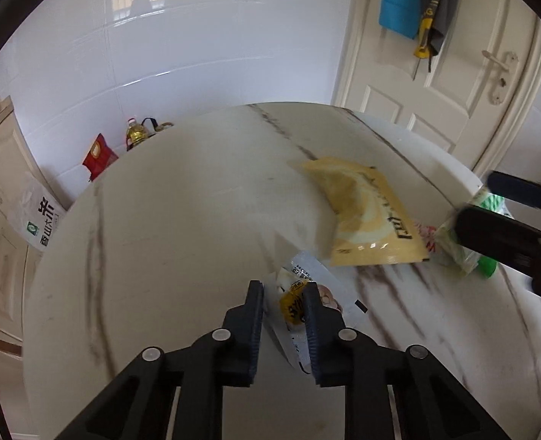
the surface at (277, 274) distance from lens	139 millimetres
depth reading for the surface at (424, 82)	728 millimetres
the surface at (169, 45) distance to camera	708 millimetres
